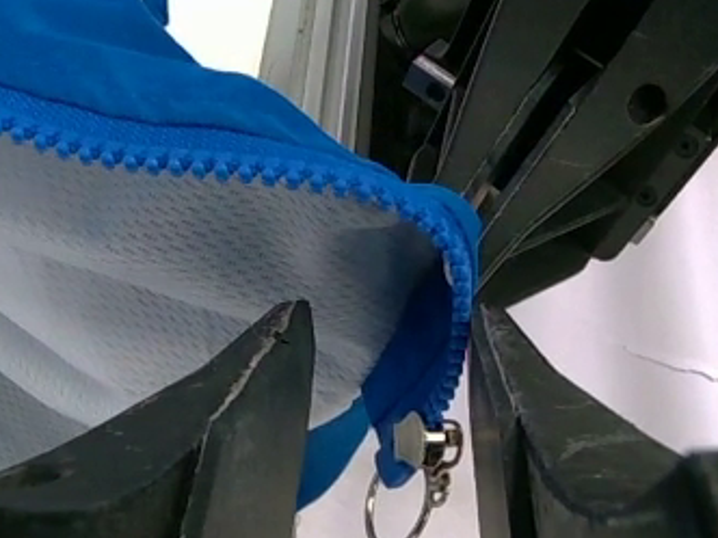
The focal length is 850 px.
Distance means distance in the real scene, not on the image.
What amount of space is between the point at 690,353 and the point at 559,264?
1.197 ft

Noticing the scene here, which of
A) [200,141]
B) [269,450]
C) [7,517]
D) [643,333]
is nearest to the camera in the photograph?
[7,517]

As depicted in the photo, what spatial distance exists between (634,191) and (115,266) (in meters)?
0.126

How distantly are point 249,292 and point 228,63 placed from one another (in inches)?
8.84

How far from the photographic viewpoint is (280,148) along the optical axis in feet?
0.448

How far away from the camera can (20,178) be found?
156mm

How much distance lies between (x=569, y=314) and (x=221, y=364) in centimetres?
38.0

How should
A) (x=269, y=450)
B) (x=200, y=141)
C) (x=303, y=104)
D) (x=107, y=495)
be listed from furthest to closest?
(x=303, y=104), (x=200, y=141), (x=269, y=450), (x=107, y=495)

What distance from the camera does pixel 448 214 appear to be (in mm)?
150

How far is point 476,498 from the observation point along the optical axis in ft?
0.219

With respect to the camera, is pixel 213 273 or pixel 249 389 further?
pixel 213 273

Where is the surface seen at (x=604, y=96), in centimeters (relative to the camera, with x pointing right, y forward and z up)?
(5.1, 17.3, 3.6)

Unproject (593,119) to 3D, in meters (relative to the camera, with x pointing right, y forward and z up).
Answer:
(0.049, 0.174, 0.031)

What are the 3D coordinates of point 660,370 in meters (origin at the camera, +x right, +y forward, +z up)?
(0.184, 0.509, -0.062)

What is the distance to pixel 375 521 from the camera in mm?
330

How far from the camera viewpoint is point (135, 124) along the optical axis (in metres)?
0.133

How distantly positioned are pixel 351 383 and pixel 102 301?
0.172 feet

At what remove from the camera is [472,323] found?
5.55 inches

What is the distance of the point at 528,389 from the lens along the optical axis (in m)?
0.102

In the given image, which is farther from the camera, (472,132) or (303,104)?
(303,104)

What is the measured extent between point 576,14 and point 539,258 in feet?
0.216

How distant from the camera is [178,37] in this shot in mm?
353

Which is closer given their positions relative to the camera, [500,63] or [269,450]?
[269,450]
